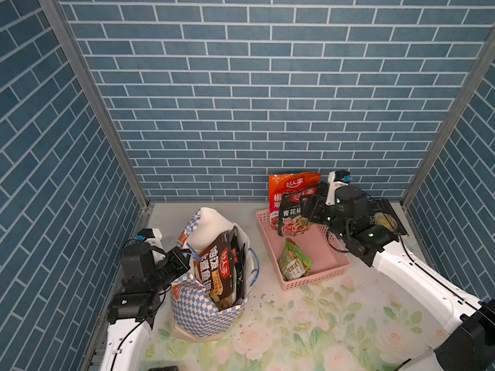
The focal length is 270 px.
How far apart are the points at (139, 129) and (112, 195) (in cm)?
26.6
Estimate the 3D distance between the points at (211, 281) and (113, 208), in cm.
51.0
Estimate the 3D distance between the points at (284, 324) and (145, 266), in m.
0.503
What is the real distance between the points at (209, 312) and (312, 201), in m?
0.372
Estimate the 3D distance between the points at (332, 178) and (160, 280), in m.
0.483
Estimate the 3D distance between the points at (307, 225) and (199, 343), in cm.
57.6
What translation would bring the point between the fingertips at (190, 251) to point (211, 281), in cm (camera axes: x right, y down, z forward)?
4.6, 9.6, 6.7
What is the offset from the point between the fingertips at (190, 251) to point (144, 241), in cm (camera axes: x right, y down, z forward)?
-8.3, -3.6, -10.2
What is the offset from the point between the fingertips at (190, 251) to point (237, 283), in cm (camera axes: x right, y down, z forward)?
13.3, 8.6, -1.2
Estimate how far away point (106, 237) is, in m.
0.988
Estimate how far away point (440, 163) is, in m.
1.043
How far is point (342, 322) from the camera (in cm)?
89.0
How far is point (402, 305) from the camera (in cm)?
93.2
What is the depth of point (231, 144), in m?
1.048
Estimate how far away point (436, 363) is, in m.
0.493
